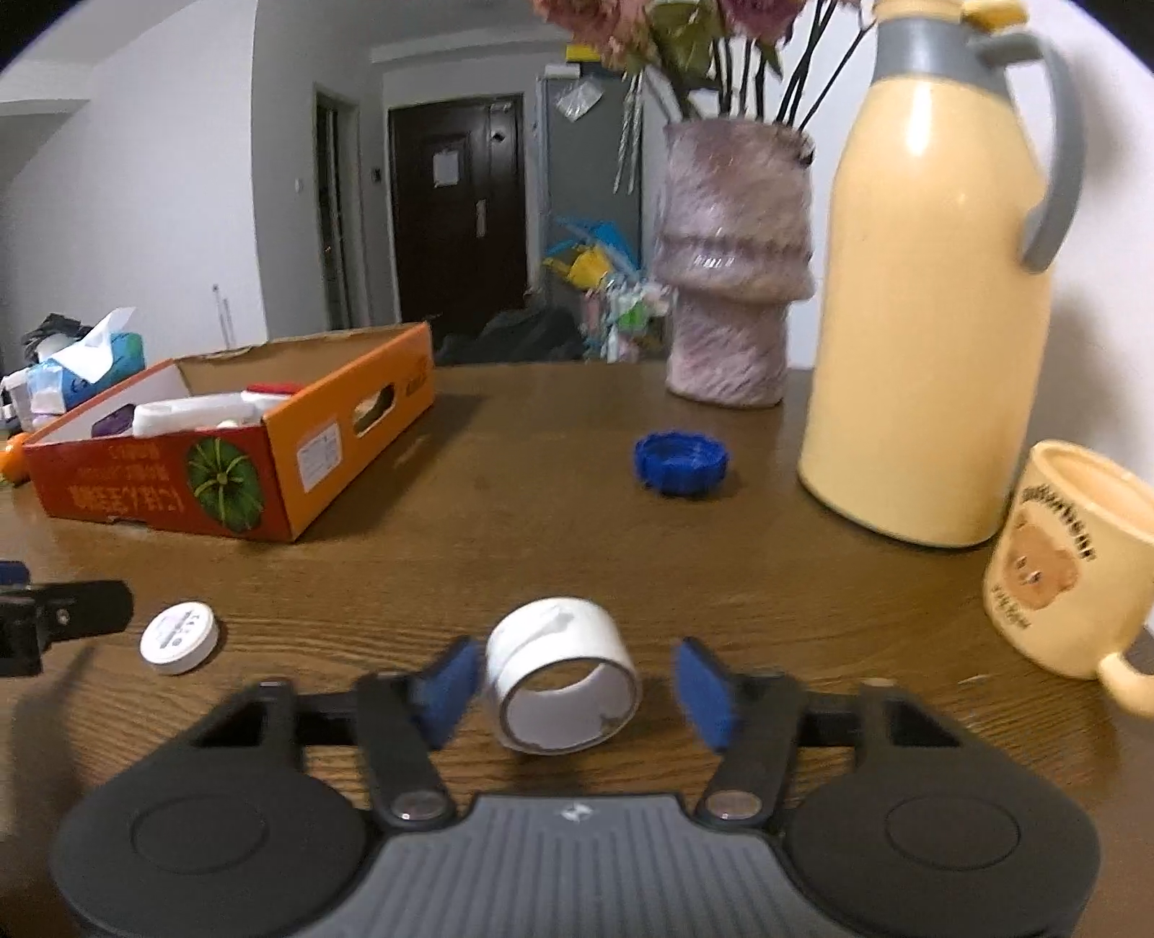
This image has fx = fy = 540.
Q1. To avoid crossing, the arm entering from the image's left edge should take which object, the blue cap at pixel (682, 462) or the yellow thermos jug?
[1] the blue cap [2] the yellow thermos jug
A1. [1]

Q2. If a spotlight sweeping sideways lit the blue cap at pixel (682, 462) first and then the yellow thermos jug, which way was it moving, left or right?
[1] left [2] right
A2. [2]

